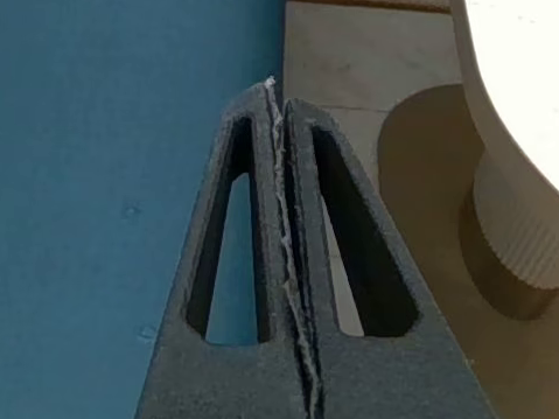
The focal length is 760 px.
Say whether the spot at pixel x=91, y=372 is located less than 28 cm from the camera that shot this.
Options: No | Yes
-> No
Say whether the spot at pixel x=517, y=382 is located less than 60 cm from the camera that shot this.
Options: Yes | No
-> No
Say whether the spot at pixel x=0, y=418 is located less than 100 cm from the camera that shot this.
Options: No | Yes
-> Yes
Say whether the spot at pixel x=458, y=162 is located less than 210 cm from the camera that shot this.
Options: No | Yes
-> Yes
Say whether the spot at pixel x=54, y=341 is located less than 43 cm from the camera that shot this.
Options: Yes | No
-> No
Say whether the spot at pixel x=53, y=28 is located less than 40 cm from the camera that shot this.
Options: Yes | No
-> No
What is the distance between the camera and the spot at pixel x=412, y=11?
Options: 526.6 cm | 297.9 cm | 168.5 cm | 95.3 cm
-> 168.5 cm
